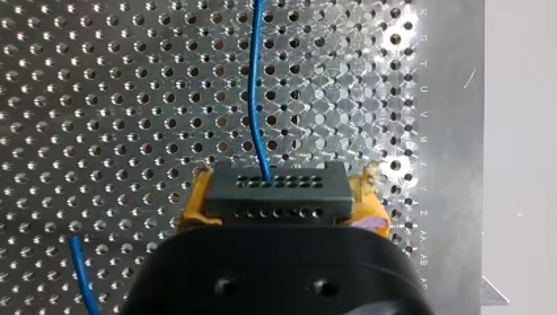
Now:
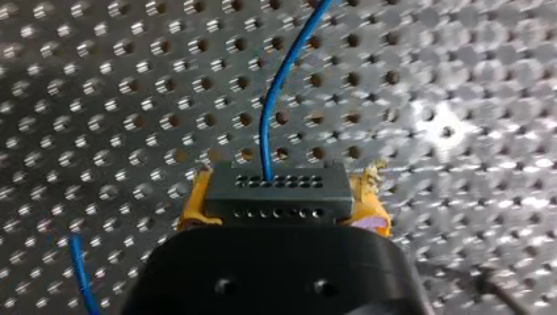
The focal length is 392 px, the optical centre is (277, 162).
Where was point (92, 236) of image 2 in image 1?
[38, 259]
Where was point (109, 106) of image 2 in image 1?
[54, 166]
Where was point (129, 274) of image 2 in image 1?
[65, 287]
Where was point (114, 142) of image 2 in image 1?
[56, 190]
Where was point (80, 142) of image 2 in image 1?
[32, 191]
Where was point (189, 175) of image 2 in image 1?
[110, 213]
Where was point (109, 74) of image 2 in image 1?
[54, 144]
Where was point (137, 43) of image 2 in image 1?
[74, 124]
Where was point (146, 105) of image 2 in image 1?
[79, 165]
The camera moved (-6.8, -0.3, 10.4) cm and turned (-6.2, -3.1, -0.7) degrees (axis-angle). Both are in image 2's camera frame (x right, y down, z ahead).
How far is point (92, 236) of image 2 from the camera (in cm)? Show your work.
Match in image 1: (38, 259)
Lens distortion: small
With the camera's turn undone = (38, 259) rotated by (6.2, 3.1, 0.7) degrees = (70, 210)
Shift in y = 210 − 236 = -26 px
Pixels from centre = 210 − 162 = 48 px
Depth = (focal length × move down − pixels from centre × move ahead) / shift = (392 × (-0.3) − 48 × 10.4) / (-26) = (-117.6 − 499.2) / (-26) = -616.8 / (-26) = 23.7 cm
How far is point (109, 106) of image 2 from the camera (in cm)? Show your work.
Match in image 1: (54, 166)
Lens distortion: small
With the camera's turn undone = (54, 166) rotated by (6.2, 3.1, 0.7) degrees = (80, 121)
Shift in x = 80 − 109 = -29 px
Pixels from centre = 80 − 277 = -197 px
Depth = (focal length × move right − pixels from centre × move ahead) / shift = (392 × (-6.8) − (-197) × 10.4) / (-29) = (-2665.6 − (-2048.8)) / (-29) = -616.8 / (-29) = 21.3 cm
